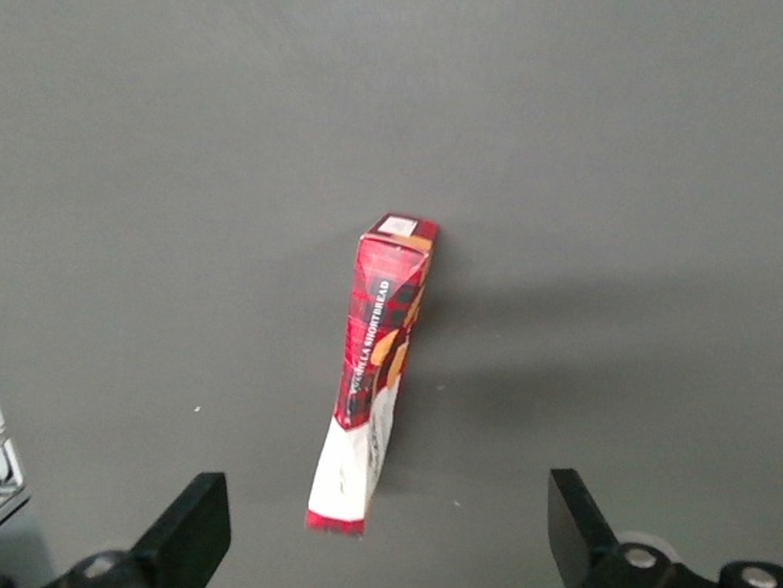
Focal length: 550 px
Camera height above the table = 42.0 cm
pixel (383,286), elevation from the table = 10.0 cm
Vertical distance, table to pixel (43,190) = 0.0 cm
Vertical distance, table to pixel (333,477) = 10.3 cm
